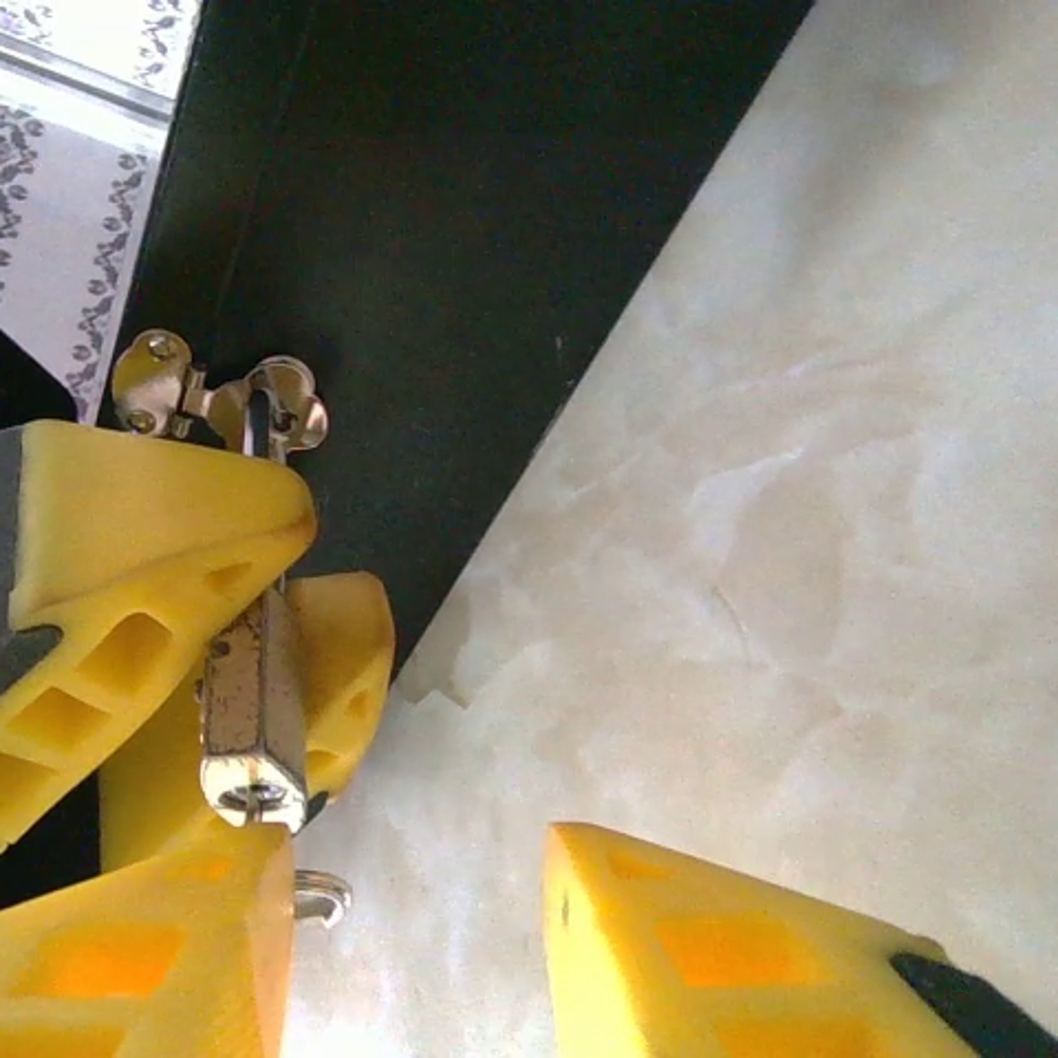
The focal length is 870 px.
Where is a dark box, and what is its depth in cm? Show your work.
Position in the image: (437, 243)
Endpoints: (190, 74), (607, 333)
Size in pixels = √((607 - 190)² + (333 - 74)²) = 491 px
Real size ≈ 8.5 cm
Distance = focal length × real size / size in pixels = 870 × 8.5 / 491 = 15.1 cm
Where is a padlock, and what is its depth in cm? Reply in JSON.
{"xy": [252, 702], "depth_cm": 11.0}
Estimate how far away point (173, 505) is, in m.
0.113
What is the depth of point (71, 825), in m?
0.143
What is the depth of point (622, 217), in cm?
15.1
